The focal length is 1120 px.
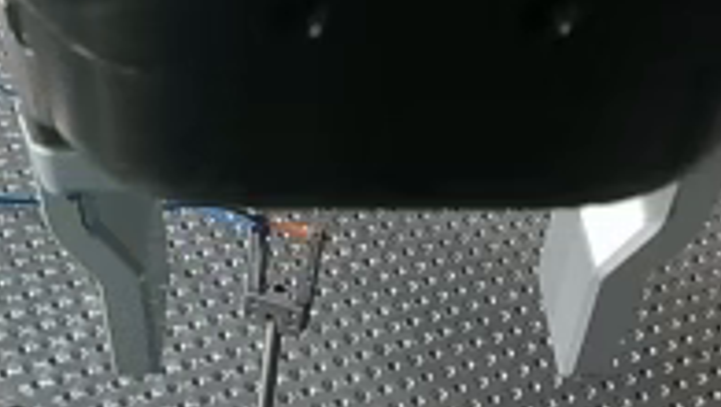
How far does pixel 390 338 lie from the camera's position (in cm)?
67.8

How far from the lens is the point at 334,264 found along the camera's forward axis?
2.371 ft

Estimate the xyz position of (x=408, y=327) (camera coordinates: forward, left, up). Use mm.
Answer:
(687, -29, -76)

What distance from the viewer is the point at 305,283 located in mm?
517

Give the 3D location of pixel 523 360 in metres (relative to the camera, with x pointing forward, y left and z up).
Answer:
(0.682, -0.098, -0.095)

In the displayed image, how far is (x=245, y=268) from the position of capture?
0.708 meters

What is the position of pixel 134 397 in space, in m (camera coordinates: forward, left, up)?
(0.613, 0.125, -0.108)

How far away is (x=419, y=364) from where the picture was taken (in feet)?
2.183

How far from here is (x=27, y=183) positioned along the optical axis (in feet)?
2.431

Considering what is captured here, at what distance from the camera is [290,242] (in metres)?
0.729

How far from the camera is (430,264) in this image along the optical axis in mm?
736

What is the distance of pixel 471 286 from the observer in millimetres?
725
